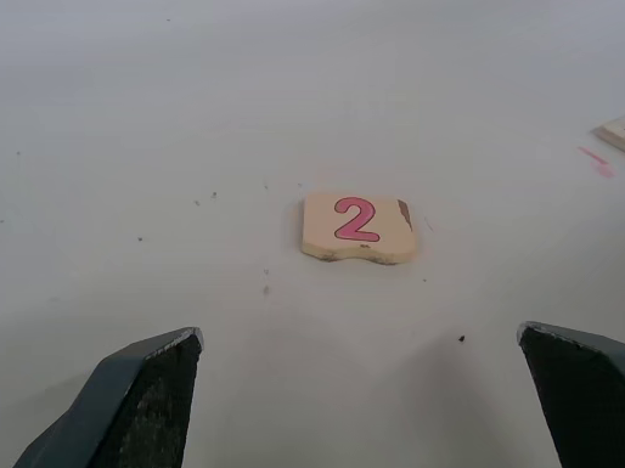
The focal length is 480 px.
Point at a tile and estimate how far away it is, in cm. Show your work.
Position in the image: (348, 225)
Endpoints: (302, 225), (412, 230)
Span in the image = sqrt((412 - 302)**2 + (230 - 225)**2) = 110 px
Actual span ~ 3.6 cm
Distance from the camera = focal length * actual span / span in the image = 480 * 3.6 / 110 = 15.7 cm
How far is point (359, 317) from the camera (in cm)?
13.5
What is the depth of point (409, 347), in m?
0.129
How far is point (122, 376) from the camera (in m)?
0.070
